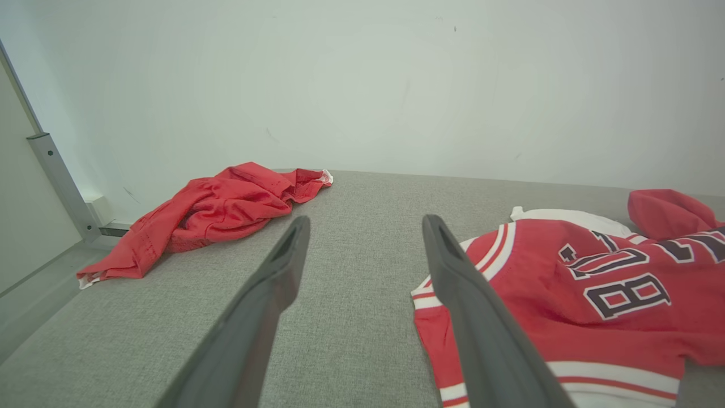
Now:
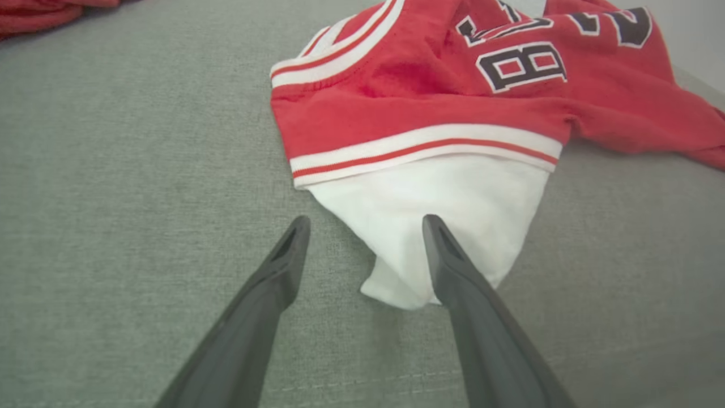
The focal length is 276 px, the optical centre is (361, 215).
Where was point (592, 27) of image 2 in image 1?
[687, 256]
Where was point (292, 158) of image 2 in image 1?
[442, 387]
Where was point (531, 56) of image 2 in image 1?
[634, 289]
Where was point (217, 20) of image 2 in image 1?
[360, 227]
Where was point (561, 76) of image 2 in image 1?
[664, 301]
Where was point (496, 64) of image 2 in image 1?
[602, 296]
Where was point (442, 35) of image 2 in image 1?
[552, 271]
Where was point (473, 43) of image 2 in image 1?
[579, 278]
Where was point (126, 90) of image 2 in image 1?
[311, 302]
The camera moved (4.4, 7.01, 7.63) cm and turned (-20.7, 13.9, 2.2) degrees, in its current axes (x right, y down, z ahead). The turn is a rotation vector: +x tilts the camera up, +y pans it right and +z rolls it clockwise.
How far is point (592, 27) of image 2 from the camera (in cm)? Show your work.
Match in image 1: (687, 256)
Lens distortion: too large to triangulate
Depth ≈ 18.0 cm
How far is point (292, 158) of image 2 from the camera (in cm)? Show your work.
Match in image 1: (442, 387)
Lens distortion: small
Without the rotation = (442, 387) rotated by (20.7, -13.9, -2.2) degrees = (370, 264)
Disparity in y = 264 − 158 = 106 px
Pixels from centre = 264 − 215 = 49 px
Depth = (focal length × move down − pixels from centre × move ahead) / disparity = (276 × 7.01 − 49 × 7.63) / 106 = (1934.76 − 373.87) / 106 = 1560.89 / 106 = 14.7 cm
